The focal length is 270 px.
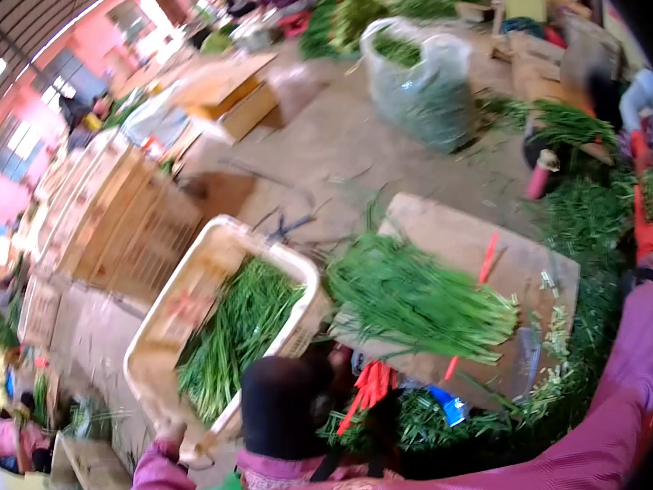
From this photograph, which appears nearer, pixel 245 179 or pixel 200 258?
pixel 200 258

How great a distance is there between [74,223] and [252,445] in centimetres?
104.0

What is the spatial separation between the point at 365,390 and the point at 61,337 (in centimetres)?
246.5

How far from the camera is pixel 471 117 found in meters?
1.013

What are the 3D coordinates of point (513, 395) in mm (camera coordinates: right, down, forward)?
(450, 332, 431)

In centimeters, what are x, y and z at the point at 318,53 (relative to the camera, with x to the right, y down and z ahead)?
(-0.5, -169.7, 193.6)

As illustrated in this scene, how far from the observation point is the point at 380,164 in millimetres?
1218

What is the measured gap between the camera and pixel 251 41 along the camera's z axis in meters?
2.459

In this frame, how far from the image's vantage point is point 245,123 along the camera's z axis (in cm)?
158.3

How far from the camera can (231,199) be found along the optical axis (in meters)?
1.371

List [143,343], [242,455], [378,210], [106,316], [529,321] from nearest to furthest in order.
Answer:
[242,455] < [529,321] < [143,343] < [378,210] < [106,316]

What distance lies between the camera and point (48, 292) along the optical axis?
1565 mm

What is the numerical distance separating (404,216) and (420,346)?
1.123 feet

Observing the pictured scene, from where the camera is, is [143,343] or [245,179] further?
[245,179]

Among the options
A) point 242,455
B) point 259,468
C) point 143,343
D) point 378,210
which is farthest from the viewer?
point 378,210

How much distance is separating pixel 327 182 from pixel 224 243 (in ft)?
2.014

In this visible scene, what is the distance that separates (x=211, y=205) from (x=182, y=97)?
0.801 meters

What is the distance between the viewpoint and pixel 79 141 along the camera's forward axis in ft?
6.946

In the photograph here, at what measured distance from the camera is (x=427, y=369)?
524mm

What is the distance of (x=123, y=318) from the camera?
1.310m

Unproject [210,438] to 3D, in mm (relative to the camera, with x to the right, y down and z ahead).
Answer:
(-275, 494, 499)

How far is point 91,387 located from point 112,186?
1.373 metres

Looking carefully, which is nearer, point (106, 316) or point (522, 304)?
point (522, 304)
